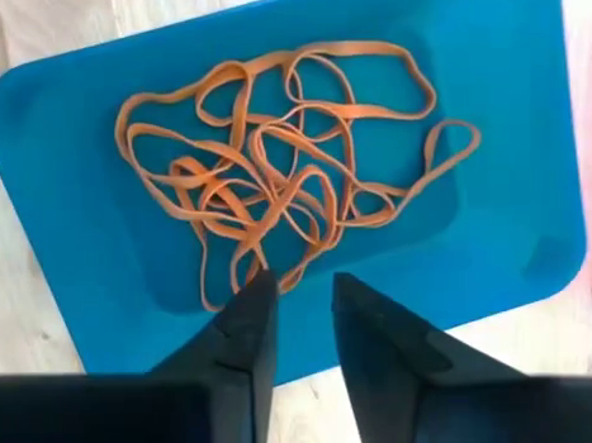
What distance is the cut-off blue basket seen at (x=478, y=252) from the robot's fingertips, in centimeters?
11
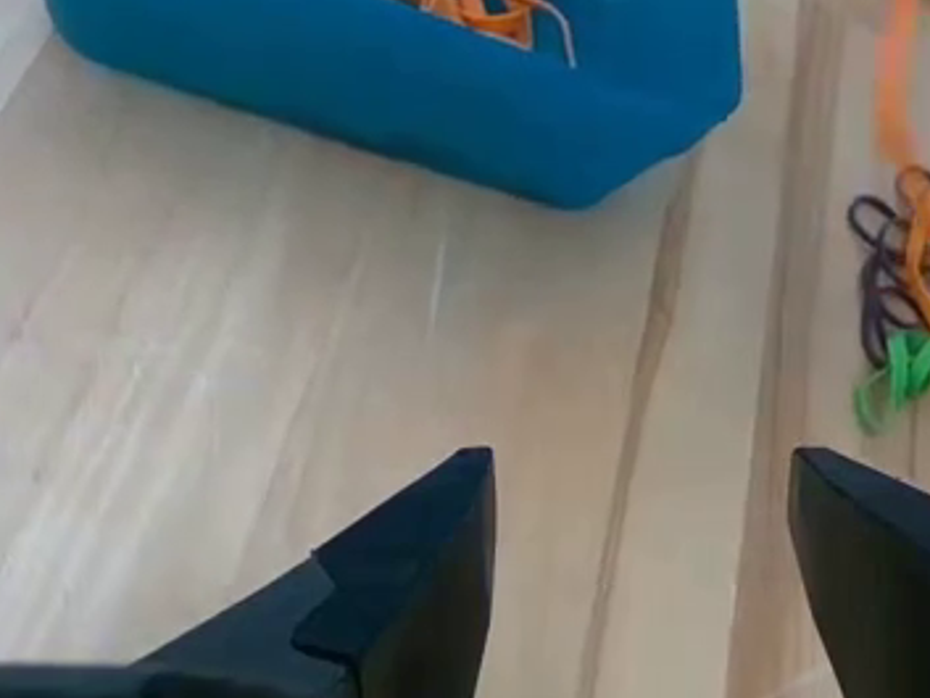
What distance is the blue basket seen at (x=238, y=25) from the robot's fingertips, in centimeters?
16
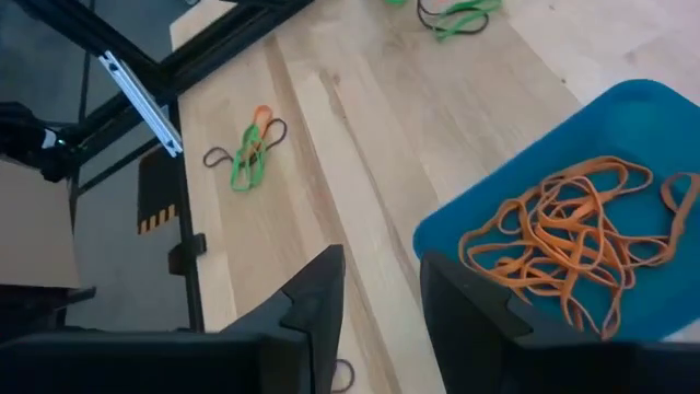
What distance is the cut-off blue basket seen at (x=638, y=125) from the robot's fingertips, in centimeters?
24
